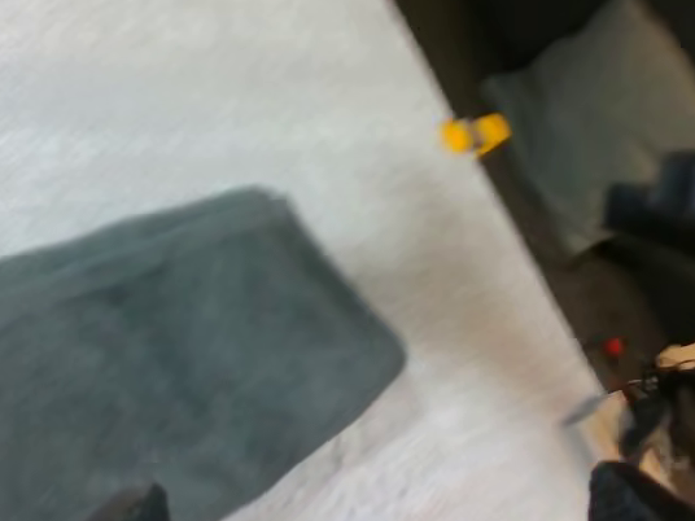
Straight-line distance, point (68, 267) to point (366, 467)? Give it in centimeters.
17.3cm
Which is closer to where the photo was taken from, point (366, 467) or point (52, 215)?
Point (52, 215)
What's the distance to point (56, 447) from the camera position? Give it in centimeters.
29.3cm
